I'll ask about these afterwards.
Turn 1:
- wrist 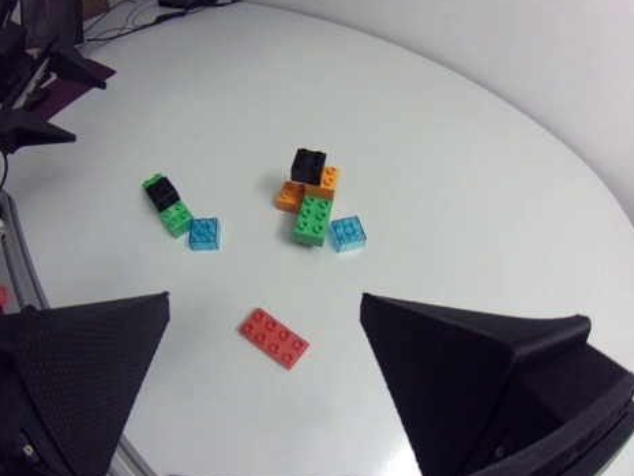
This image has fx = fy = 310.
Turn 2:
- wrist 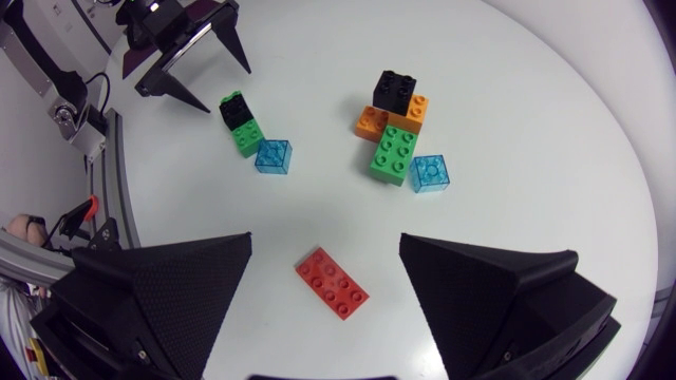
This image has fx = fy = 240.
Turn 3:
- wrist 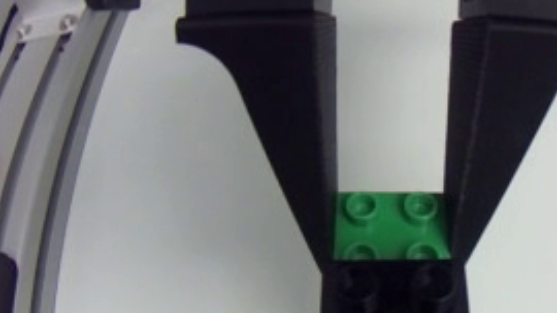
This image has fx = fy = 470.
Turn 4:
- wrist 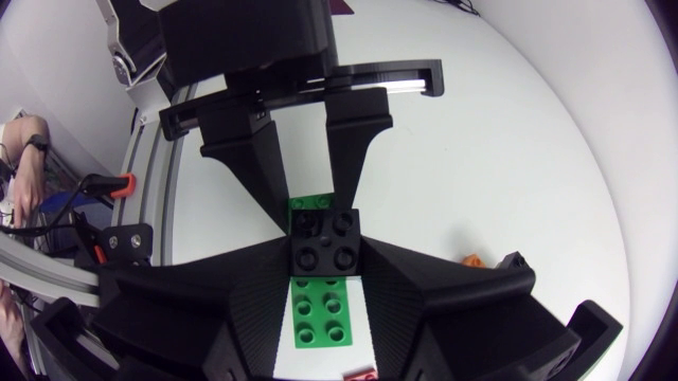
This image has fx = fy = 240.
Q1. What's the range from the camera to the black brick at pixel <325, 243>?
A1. ~104 millimetres

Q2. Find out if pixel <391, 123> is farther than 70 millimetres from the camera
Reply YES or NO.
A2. YES

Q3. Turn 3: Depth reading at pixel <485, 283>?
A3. ~216 millimetres

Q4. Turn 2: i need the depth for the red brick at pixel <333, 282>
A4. ~193 millimetres

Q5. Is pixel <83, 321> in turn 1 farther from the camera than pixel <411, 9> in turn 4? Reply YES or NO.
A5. NO

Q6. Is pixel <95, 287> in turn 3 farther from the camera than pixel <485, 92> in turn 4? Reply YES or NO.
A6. NO

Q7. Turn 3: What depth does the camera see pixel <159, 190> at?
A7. ~263 millimetres

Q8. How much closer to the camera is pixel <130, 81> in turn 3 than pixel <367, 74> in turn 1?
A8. 242 millimetres

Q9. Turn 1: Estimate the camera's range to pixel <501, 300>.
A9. ~328 millimetres

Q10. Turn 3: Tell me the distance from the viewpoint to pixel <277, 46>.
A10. ~96 millimetres

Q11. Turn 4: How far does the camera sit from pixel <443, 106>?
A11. ~341 millimetres

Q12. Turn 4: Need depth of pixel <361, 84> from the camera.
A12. ~113 millimetres

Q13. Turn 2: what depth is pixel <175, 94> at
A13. ~229 millimetres

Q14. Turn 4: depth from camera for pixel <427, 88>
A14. ~115 millimetres

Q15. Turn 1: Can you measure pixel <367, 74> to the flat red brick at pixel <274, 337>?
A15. ~519 millimetres

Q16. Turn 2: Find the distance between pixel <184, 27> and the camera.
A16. ~195 millimetres

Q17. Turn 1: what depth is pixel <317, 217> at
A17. ~320 millimetres

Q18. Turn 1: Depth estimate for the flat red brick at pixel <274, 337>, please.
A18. ~283 millimetres

